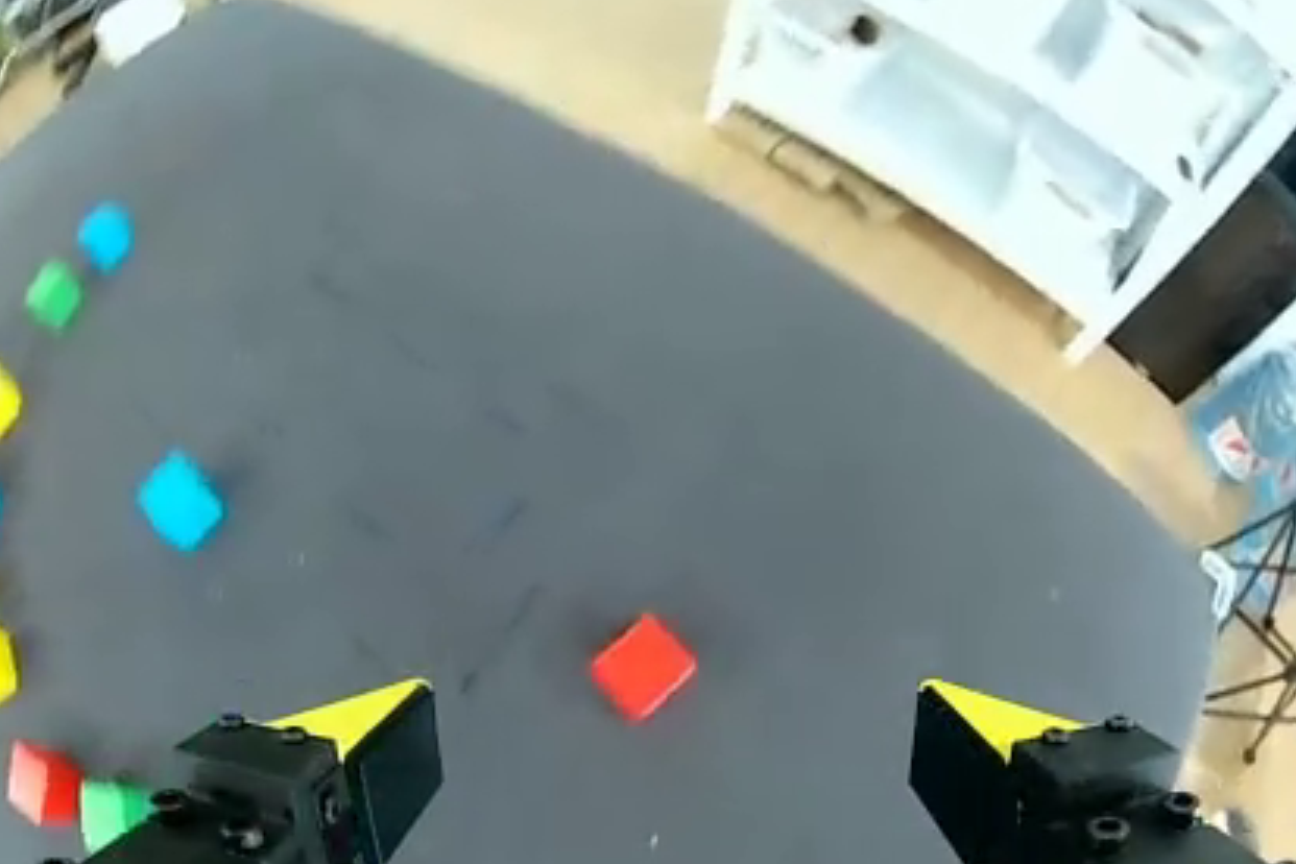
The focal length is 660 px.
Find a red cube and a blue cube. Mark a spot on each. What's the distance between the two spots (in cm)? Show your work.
Red cube: pixel (649, 662), depth ≈ 25.8 cm
Blue cube: pixel (183, 505), depth ≈ 24.8 cm
Gap in the image plane ≈ 23.6 cm
Depth gap = 25.8 − 24.8 = 1.0 cm
Total distance = √(gap in the image plane² + depth gap²) = √(23.6² + 1.0²) = 23.6 cm
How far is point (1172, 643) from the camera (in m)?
0.330
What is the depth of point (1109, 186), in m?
1.201
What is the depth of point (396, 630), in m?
0.272
